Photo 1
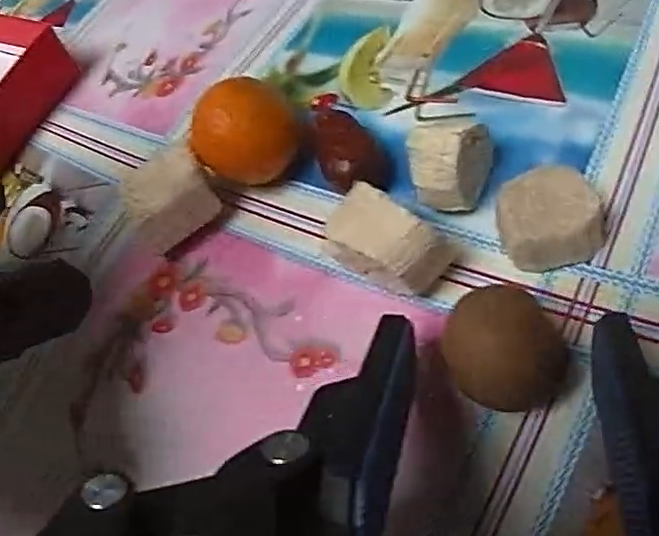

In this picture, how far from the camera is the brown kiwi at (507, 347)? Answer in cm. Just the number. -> 10.9
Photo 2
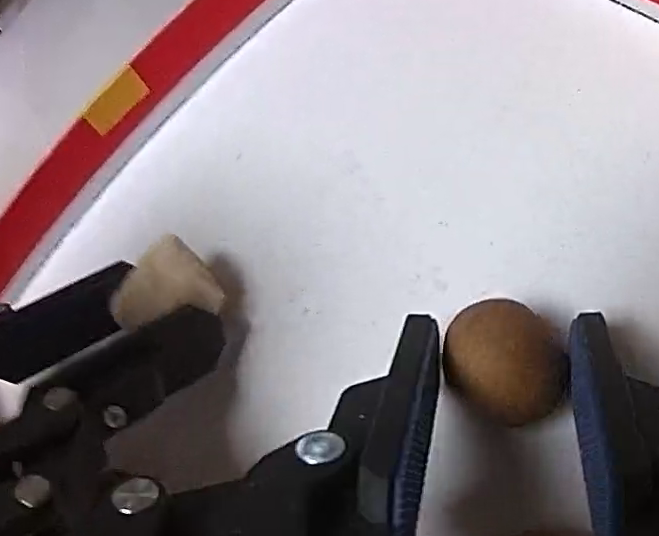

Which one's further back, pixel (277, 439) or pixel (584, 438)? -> pixel (277, 439)
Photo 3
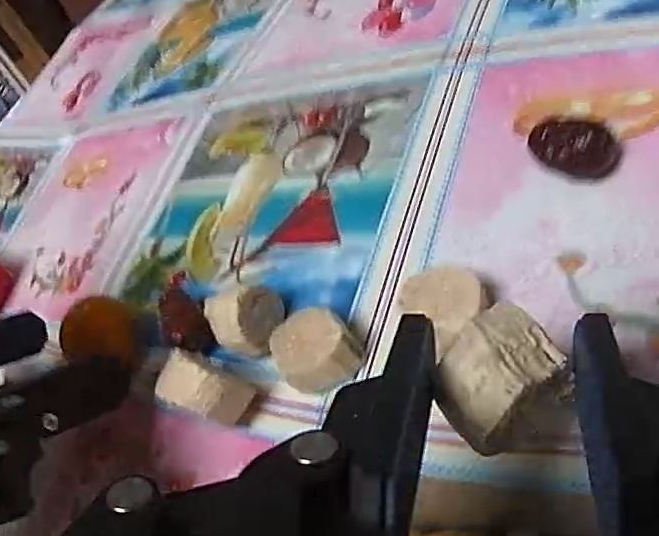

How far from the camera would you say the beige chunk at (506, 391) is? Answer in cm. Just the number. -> 10.4
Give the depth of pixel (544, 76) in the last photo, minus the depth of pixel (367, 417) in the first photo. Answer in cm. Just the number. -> 10.8
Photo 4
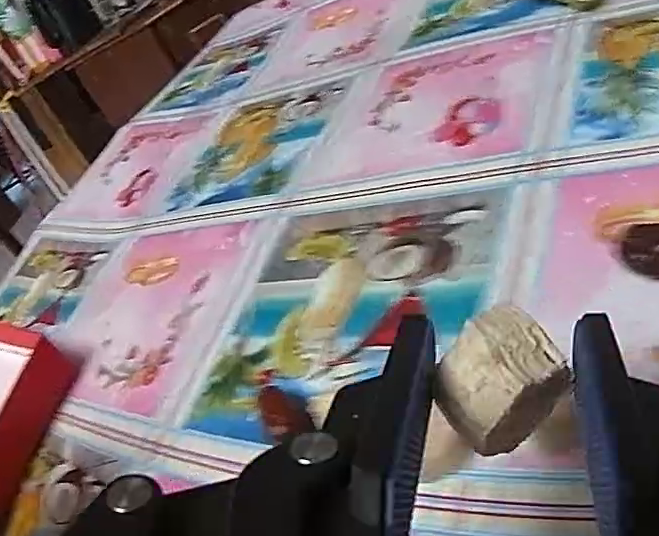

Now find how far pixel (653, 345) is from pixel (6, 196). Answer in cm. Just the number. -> 406.3
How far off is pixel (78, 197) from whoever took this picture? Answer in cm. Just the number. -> 51.9
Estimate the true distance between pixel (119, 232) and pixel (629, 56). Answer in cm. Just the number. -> 36.3
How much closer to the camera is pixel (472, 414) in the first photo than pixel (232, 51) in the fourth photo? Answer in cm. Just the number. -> 49.2
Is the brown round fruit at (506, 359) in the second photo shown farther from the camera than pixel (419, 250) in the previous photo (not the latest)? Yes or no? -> no
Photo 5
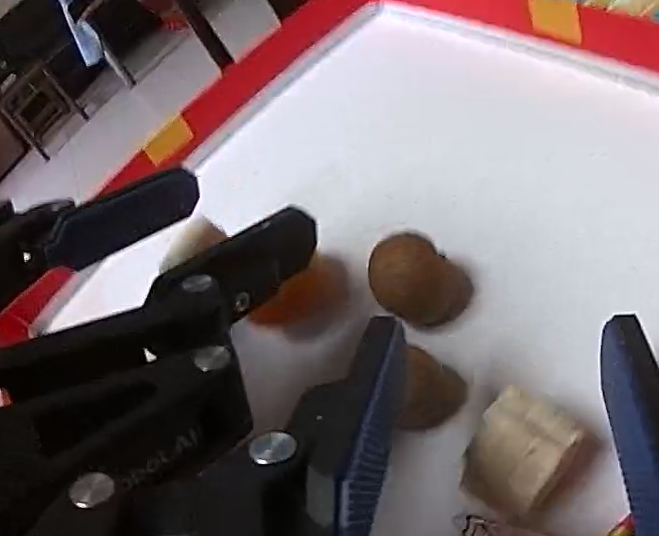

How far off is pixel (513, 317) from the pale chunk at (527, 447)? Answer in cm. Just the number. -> 4.6
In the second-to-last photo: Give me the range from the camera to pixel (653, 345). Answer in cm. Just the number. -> 16.7
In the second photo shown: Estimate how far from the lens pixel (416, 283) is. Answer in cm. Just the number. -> 14.8
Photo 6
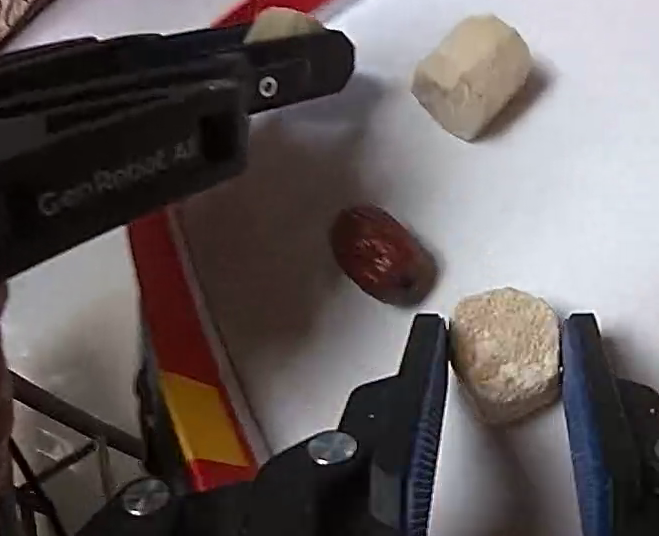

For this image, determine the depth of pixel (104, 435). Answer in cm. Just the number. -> 110.8
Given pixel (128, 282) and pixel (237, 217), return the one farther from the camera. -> pixel (128, 282)
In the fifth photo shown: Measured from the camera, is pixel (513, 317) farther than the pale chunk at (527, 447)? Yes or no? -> yes
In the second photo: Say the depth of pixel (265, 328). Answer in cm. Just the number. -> 16.4
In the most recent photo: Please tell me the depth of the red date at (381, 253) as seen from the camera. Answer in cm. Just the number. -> 14.3
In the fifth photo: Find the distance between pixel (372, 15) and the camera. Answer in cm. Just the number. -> 30.6
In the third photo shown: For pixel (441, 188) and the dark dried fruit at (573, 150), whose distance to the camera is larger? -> pixel (441, 188)
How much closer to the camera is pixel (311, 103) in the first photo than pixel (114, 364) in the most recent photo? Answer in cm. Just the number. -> 113.1
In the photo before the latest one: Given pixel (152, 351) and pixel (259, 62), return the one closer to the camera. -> pixel (152, 351)
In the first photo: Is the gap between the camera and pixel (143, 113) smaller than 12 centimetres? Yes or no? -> no
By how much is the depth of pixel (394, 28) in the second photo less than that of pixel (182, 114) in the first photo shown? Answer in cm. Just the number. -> 3.2
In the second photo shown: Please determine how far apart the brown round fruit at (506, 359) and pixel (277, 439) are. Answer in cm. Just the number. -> 6.7
